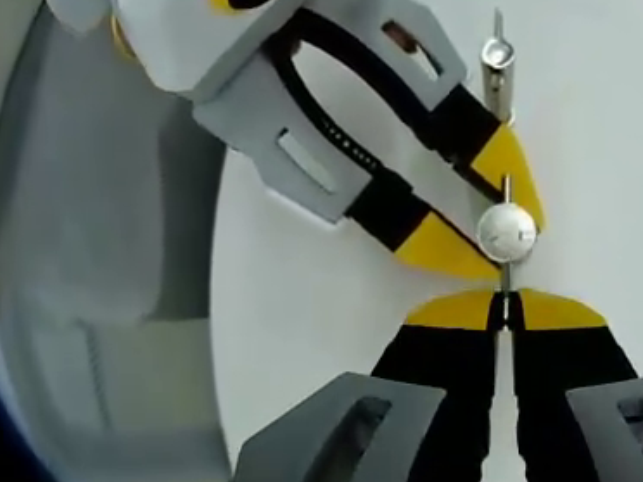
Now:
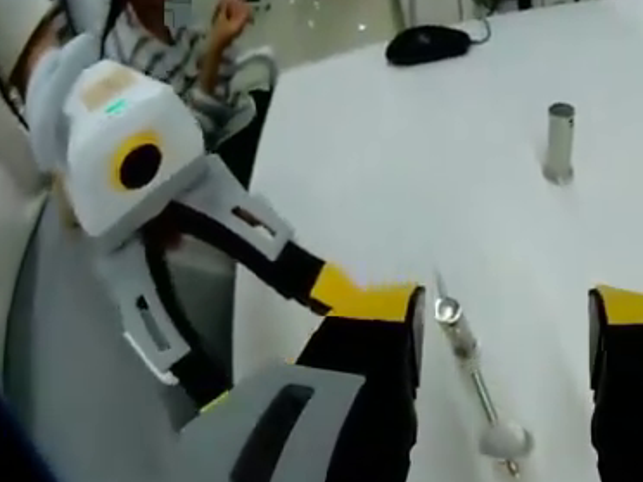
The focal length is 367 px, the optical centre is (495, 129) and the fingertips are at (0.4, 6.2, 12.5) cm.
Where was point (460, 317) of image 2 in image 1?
[509, 66]
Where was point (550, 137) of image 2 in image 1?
out of view
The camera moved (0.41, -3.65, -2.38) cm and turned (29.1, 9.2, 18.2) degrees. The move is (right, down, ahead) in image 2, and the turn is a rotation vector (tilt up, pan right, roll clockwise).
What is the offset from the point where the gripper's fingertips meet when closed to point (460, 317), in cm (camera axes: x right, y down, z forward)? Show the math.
Same point in image 1: (509, 66)
Lens distortion: too large to triangulate
Estimated depth ≈ 15.4 cm
Right of the camera ≈ -1.6 cm
Down from the camera ≈ 8.7 cm
Offset = (right, down, depth) - fingertips = (-1.6, 8.7, 15.4) - (0.4, 6.2, 12.5) = (-2.0, 2.5, 2.9) cm
Between the fingers? no
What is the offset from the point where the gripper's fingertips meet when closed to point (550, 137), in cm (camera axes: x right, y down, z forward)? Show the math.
Same point in image 1: out of view, so can't triangulate
Estimated depth ≈ 26.8 cm
Right of the camera = (x - centre x) × depth / focal length = (550 - 495) × 26.8 / 367 = 4.0 cm
Down from the camera = (y - centre y) × depth / focal length = (137 - 129) × 26.8 / 367 = 0.6 cm
Offset = (right, down, depth) - fingertips = (4.0, 0.6, 26.8) - (0.4, 6.2, 12.5) = (3.6, -5.6, 14.3) cm
Between the fingers? no
